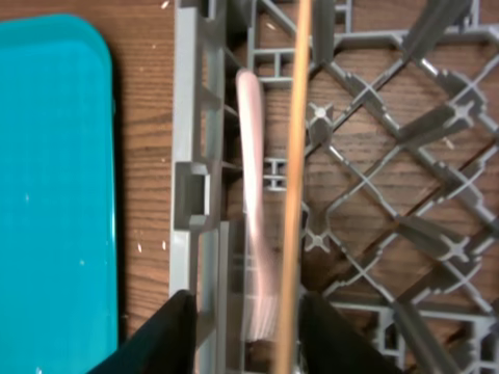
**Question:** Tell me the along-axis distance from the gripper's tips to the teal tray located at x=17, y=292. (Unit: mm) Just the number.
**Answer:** 145

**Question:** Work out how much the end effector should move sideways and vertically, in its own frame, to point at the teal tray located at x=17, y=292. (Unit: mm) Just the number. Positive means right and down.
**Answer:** (-194, 128)

